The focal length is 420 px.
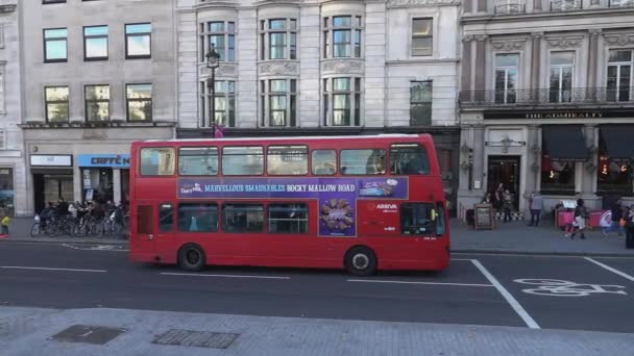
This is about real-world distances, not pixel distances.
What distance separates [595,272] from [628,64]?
44.8ft

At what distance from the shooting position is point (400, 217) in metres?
10.6

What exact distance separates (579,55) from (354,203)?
643 inches

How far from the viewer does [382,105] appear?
21.9 m

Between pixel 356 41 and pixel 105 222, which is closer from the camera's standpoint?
pixel 105 222

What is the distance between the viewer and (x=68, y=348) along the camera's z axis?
5551 mm

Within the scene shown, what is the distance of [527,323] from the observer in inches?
278

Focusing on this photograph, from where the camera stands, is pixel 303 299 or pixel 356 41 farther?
pixel 356 41

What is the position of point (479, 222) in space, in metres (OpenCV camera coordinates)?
(7.15, 1.95, 18.34)

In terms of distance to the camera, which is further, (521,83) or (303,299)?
(521,83)

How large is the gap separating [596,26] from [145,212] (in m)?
21.1

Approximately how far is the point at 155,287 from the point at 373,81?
15.9m

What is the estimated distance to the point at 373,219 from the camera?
10.7 metres

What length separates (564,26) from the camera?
19.8 meters

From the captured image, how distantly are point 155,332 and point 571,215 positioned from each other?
17480 millimetres

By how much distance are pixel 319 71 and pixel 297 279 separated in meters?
14.5

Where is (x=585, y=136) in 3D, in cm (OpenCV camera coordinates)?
(1282, -197, 1988)

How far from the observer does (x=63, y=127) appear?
24.5 metres

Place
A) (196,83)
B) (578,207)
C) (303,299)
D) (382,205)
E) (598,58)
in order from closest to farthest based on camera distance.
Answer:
(303,299) < (382,205) < (578,207) < (598,58) < (196,83)

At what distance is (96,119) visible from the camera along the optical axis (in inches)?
964

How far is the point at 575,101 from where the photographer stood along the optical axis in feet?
65.4

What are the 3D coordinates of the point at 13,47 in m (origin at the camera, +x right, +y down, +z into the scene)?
(-17.95, -7.73, 24.58)

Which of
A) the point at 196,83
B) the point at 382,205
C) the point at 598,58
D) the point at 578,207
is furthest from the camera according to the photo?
the point at 196,83
